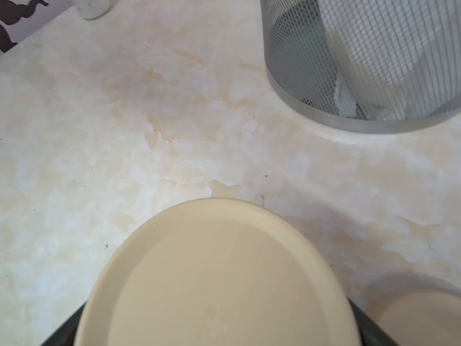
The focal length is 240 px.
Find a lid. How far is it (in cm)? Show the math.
Pixel: (217, 306)
Opposite edges: (91, 295), (344, 295)
Apparent size = 344 − 91 = 253 px
Physical size ≈ 7.6 cm
Distance from the camera = focal length × physical size ÷ apparent size = 240 × 7.6 ÷ 253 = 7.2 cm
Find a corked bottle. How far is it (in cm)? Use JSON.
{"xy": [91, 1], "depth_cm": 44.8}
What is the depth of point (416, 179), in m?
0.197
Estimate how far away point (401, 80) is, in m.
0.175
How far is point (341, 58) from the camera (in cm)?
18.5
